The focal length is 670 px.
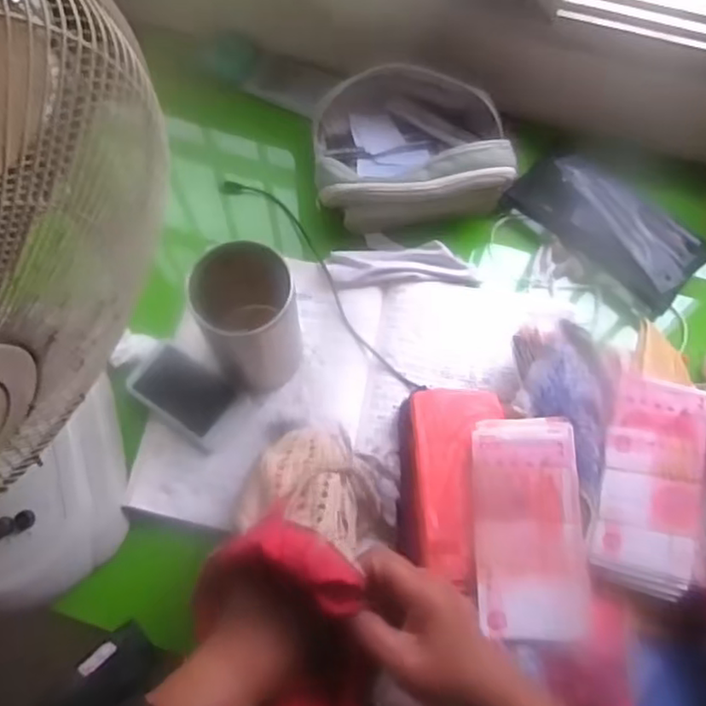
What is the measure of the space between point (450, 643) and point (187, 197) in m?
1.352

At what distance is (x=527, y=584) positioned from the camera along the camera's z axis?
55.1cm

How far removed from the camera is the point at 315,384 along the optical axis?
68.0 centimetres

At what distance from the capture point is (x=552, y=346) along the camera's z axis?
620 millimetres

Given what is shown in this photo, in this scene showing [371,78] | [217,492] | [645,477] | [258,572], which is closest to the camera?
[258,572]

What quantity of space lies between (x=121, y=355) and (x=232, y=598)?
315mm

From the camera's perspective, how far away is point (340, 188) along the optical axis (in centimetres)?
69.4

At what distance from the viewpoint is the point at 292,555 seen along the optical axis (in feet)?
1.410

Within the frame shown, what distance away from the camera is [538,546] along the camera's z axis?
556mm

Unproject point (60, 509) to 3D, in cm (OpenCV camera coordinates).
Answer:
(-27.0, 14.4, 61.6)

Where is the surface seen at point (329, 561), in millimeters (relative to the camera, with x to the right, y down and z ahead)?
(-15, 132, 424)

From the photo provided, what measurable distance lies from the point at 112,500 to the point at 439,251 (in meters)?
0.417

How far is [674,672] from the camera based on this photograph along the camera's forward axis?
56.8cm

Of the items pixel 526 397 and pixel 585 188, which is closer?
pixel 526 397

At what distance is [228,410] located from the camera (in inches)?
26.45

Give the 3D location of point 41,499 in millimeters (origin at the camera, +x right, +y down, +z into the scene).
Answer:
(-285, 134, 610)

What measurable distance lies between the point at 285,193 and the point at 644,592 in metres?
1.139

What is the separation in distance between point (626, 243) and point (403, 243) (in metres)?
0.253

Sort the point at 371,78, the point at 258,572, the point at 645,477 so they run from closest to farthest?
the point at 258,572 → the point at 645,477 → the point at 371,78

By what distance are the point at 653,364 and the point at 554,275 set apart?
165 mm

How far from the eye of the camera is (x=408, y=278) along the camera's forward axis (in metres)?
0.716

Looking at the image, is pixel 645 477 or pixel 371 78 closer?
pixel 645 477
